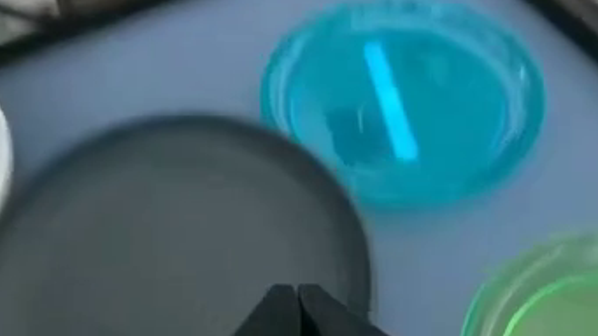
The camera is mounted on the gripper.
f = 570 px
Prompt: how far away is the point at (334, 69) from the camera in this shot
(in cm) A rough figure will do. Spell it out.
Response: Thirty-five centimetres

Prompt: Taking 10 centimetres as the threshold, is the point at (597, 233) beyond it from the camera? Reply YES or NO.
Response: YES

Prompt: Estimate the distance that separates the point at (597, 233) and the point at (416, 156). (in cm) A rough figure will do. Spell it out.
Response: Nine centimetres

Prompt: Are the camera and the point at (172, 161) separated by more than 70 centimetres? Reply YES or NO.
Response: NO

Prompt: quick check: the point at (291, 34) or the point at (134, 209) closer to cam?
Response: The point at (134, 209)

Prompt: the camera and the point at (511, 231) more than 12 centimetres apart? Reply YES or NO.
Response: YES

